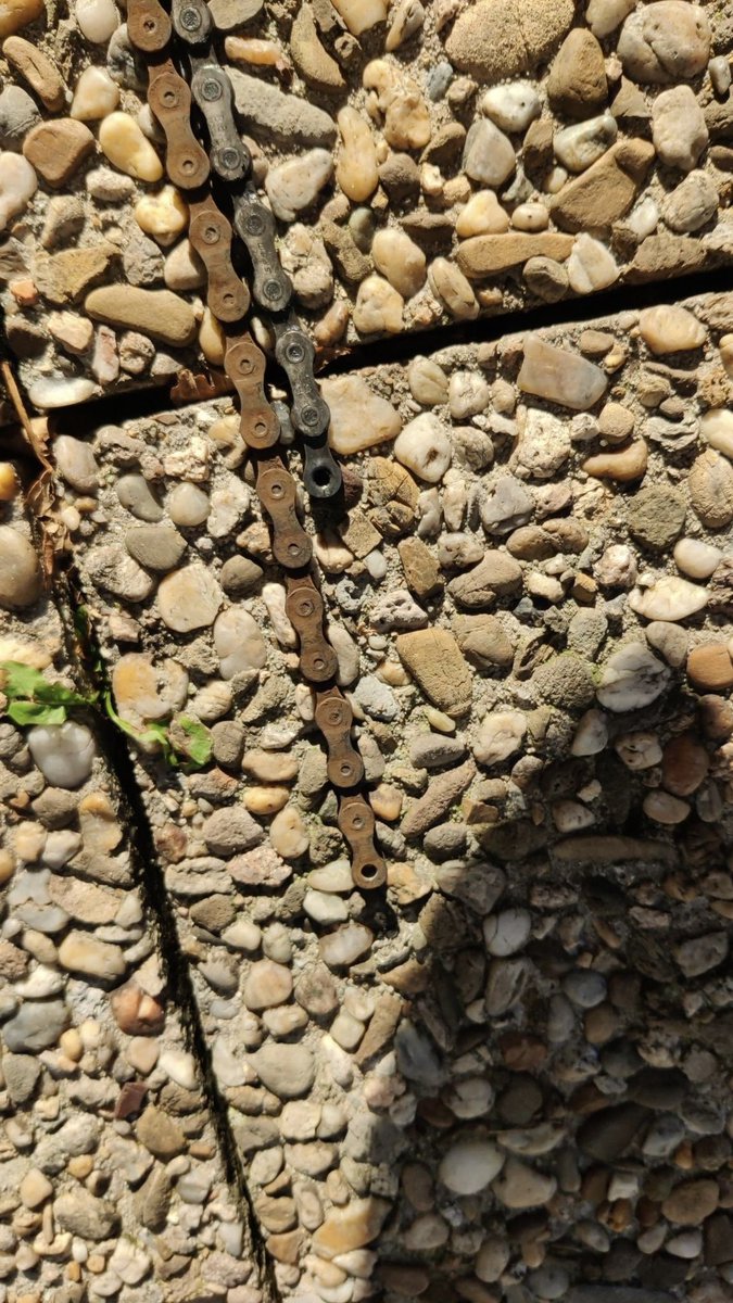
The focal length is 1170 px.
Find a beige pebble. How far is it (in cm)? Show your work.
Pixel: (356, 156)
Edge pixels: (352, 109), (361, 202)
Size in pixels = sqrt((361 - 352)^2 + (202 - 109)^2) = 93 px
Physical size ≈ 1.8 cm
Distance from the camera = focal length * physical size / size in pixels = 1170 * 1.8 / 93 = 22.6 cm
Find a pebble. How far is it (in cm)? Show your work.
Pixel: (143, 312)
Edge pixels: (86, 295), (194, 326)
Size in pixels = sqrt((194 - 86)^2 + (326 - 295)^2) = 112 px
Physical size ≈ 2.1 cm
Distance from the camera = focal length * physical size / size in pixels = 1170 * 2.1 / 112 = 21.9 cm
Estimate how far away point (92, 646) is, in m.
0.244
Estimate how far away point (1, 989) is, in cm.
25.2
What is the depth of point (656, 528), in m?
0.230
